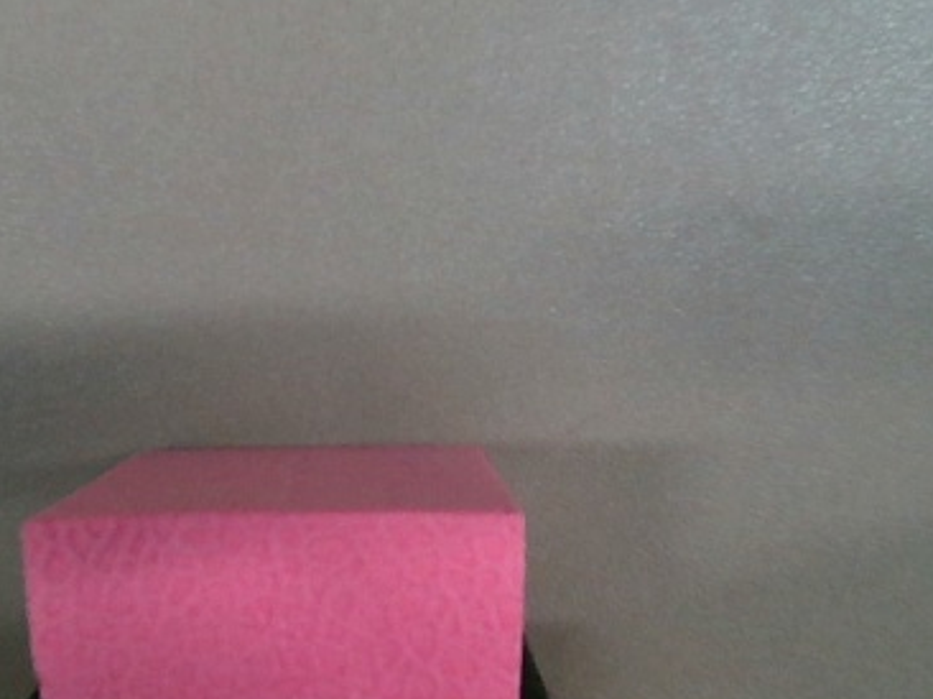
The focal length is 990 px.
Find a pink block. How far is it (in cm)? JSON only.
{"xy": [274, 628], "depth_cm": 11.6}
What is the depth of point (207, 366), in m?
0.17
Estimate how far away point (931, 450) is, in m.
0.16
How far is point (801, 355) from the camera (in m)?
0.17
